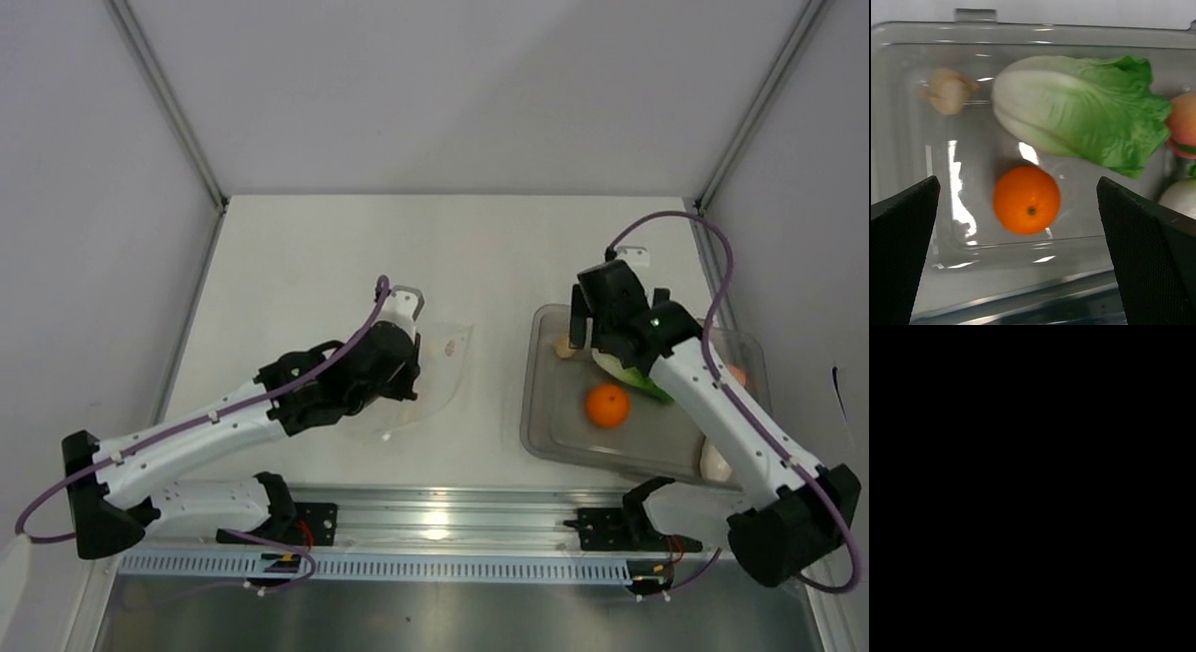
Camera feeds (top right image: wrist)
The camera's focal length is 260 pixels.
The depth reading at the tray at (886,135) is thirty-two centimetres.
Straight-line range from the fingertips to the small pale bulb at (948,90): sixteen centimetres.
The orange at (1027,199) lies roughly twelve centimetres from the fingertips.
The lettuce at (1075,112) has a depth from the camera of twenty-four centimetres.
